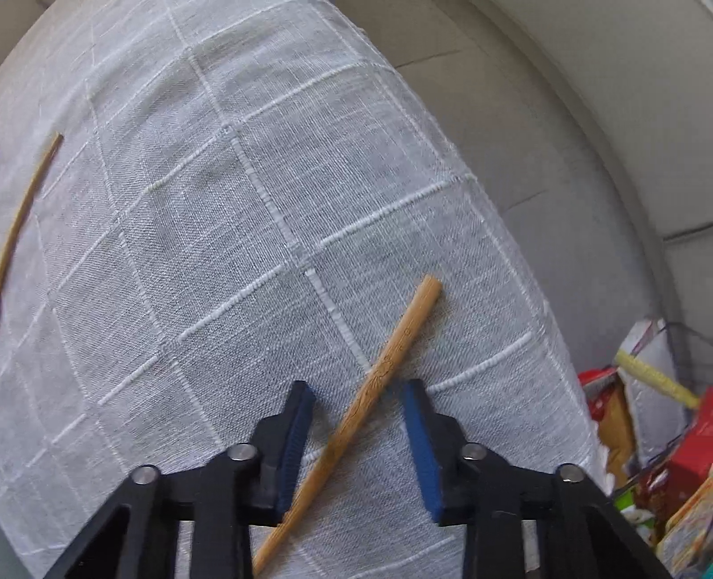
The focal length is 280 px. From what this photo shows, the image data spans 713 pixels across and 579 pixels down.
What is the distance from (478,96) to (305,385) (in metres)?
0.509

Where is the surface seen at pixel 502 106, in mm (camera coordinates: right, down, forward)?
(243, -303, 405)

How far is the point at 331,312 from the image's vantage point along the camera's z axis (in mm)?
113

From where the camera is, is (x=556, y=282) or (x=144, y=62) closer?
(x=144, y=62)

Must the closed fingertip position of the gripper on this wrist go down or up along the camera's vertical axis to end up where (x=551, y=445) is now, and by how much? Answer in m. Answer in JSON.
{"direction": "down", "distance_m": 0.031}

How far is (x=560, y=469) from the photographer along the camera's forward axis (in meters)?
0.061

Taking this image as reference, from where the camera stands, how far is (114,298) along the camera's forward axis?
0.389 ft

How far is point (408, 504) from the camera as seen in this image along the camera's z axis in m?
0.111

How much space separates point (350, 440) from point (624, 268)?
0.570 m

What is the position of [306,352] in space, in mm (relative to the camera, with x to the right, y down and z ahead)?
(-17, 22, 113)

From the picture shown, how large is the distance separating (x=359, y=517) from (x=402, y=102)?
17.7 centimetres

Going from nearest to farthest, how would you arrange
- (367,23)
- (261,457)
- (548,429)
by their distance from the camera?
(261,457)
(548,429)
(367,23)

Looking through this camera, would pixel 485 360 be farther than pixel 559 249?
No

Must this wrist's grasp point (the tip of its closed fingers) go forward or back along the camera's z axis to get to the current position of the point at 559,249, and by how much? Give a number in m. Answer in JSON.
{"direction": "forward", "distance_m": 0.287}

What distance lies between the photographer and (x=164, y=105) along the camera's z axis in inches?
4.65

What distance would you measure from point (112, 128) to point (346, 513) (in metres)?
0.229

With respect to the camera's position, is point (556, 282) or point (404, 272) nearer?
point (404, 272)

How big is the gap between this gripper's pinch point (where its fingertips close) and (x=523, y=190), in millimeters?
429

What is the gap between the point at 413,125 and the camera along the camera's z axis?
11.3 cm

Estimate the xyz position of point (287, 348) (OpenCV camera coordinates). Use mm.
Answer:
(-24, 20, 114)

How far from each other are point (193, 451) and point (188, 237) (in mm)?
93

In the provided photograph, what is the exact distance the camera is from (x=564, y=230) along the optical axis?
1.358 feet

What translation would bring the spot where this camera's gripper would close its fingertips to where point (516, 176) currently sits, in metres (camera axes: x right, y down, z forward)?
(0.249, -0.215, 0.282)

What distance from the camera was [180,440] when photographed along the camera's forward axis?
114 mm

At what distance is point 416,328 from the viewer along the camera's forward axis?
4.32 inches

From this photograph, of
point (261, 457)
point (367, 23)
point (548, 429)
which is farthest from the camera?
point (367, 23)

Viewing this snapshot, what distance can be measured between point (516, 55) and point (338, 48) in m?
0.532
